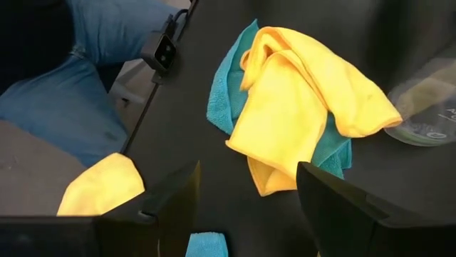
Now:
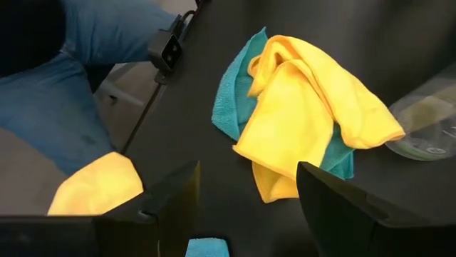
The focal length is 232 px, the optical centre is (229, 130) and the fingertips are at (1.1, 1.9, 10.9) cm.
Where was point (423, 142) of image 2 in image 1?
[425, 127]
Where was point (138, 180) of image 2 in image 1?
[140, 180]
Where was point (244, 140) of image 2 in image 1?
[237, 135]
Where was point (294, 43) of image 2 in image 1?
[283, 33]
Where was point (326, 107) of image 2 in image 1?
[319, 97]
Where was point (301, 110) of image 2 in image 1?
[291, 101]
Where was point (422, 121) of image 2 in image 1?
[422, 103]
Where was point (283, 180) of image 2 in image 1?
[277, 173]
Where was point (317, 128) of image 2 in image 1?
[309, 118]
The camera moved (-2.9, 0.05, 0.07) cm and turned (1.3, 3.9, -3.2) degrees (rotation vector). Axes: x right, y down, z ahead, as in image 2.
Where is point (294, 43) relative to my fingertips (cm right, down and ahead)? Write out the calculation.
Match in image 1: (283, 33)
Lens distortion: small
Corrected for the turn = (283, 33) rotated by (-1.3, -3.9, 3.2) degrees = (271, 43)
Parallax in x = 271 - 294 = -23 px
Pixels from centre = 271 - 229 = 42 px
Depth = (focal length * move right - pixels from centre * move ahead) / parallax = (232 * (-2.9) - 42 * 0.07) / (-23) = (-672.8 - 2.94) / (-23) = -675.74 / (-23) = 29.4 cm
Right of the camera = (x - centre x) * depth / focal length = (294 - 229) * 29.4 / 232 = 8.2 cm
Down from the camera = (y - centre y) * depth / focal length = (43 - 130) * 29.4 / 232 = -11.0 cm
From the fingertips = (right, down, depth) - fingertips = (8.2, -11.0, 29.4) - (1.1, 1.9, 10.9) = (7.1, -12.9, 18.5) cm
Between the fingers? no
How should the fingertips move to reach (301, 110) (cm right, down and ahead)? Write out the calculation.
Match in image 1: (291, 101)
Lens distortion: small
Corrected for the turn = (291, 101) rotated by (-1.3, -3.9, 3.2) degrees = (276, 110)
Parallax in x = 276 - 301 = -25 px
Pixels from centre = 276 - 229 = 47 px
Depth = (focal length * move right - pixels from centre * move ahead) / parallax = (232 * (-2.9) - 47 * 0.07) / (-25) = (-672.8 - 3.29) / (-25) = -676.09 / (-25) = 27.0 cm
Right of the camera = (x - centre x) * depth / focal length = (301 - 229) * 27.0 / 232 = 8.4 cm
Down from the camera = (y - centre y) * depth / focal length = (110 - 130) * 27.0 / 232 = -2.3 cm
From the fingertips = (right, down, depth) - fingertips = (8.4, -2.3, 27.0) - (1.1, 1.9, 10.9) = (7.3, -4.2, 16.1) cm
Between the fingers? no
